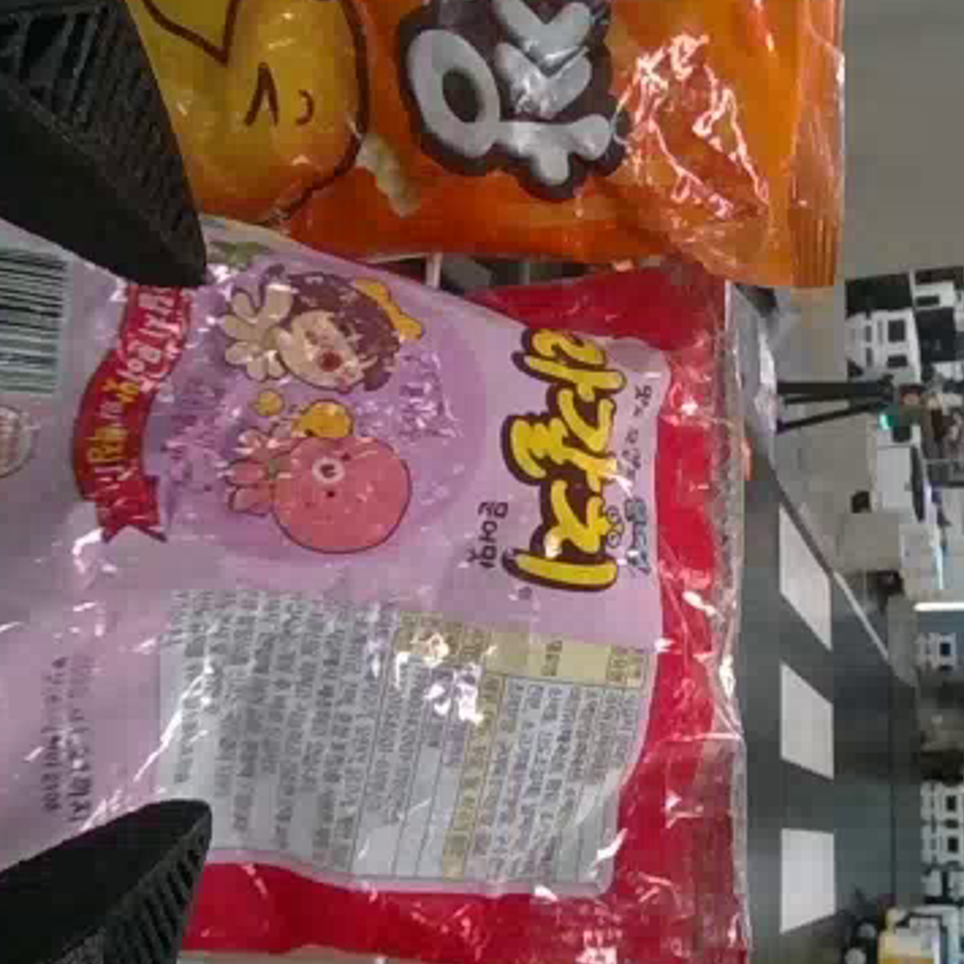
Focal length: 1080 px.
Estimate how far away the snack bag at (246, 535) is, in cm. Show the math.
Physical size: about 14.6 cm
Endpoints: (242, 949), (250, 229)
Size in the image = sqrt((250 - 242)^2 + (949 - 229)^2) = 720 px
Distance from the camera = focal length * physical size / size in the image = 1080 * 14.6 / 720 = 21.9 cm
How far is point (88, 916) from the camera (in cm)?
12.5
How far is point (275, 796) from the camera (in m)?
0.214
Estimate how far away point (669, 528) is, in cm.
24.1
